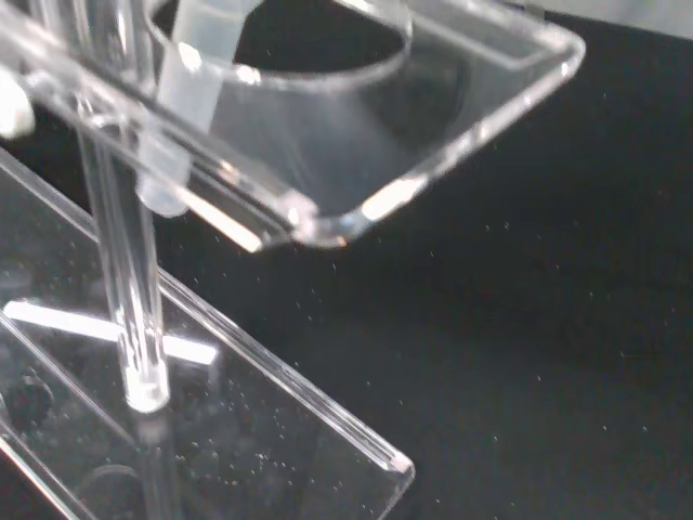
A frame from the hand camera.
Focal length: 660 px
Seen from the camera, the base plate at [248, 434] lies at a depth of 0.26 m.
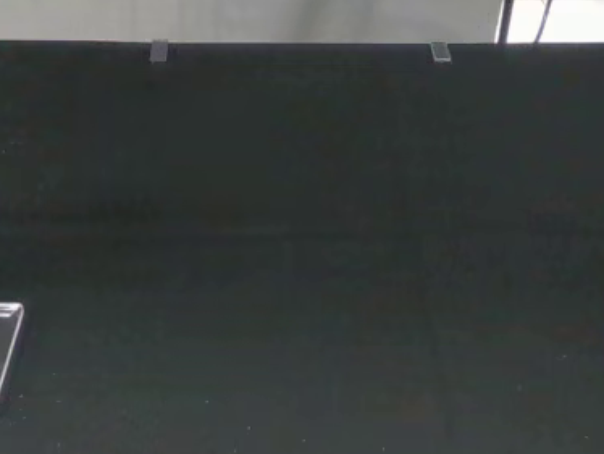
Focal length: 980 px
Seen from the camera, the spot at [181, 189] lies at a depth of 0.85 m.
